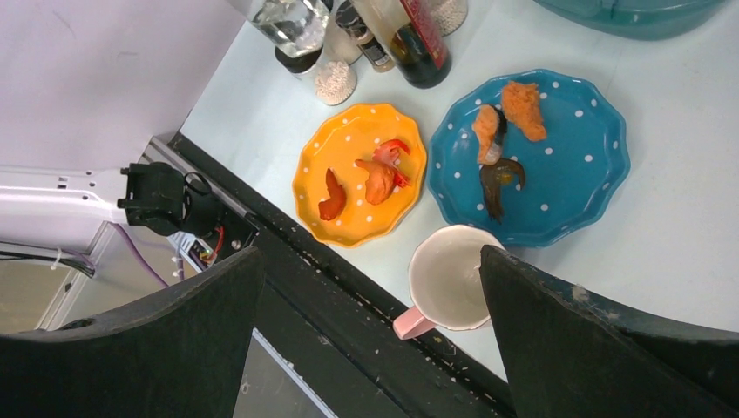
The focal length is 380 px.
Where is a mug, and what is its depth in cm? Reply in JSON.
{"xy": [447, 296], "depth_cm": 34.5}
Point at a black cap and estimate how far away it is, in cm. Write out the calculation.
Pixel: (299, 64)
Edges: (278, 60), (317, 60)
Apparent span = 317 - 278 = 39 px
Real span ~ 5.2 cm
Depth = focal length * real span / apparent span = 380 * 5.2 / 39 = 50.7 cm
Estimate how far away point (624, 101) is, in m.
0.374
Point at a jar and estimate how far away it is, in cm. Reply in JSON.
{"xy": [324, 73], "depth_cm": 52.5}
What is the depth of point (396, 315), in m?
0.439
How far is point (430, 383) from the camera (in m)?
0.389
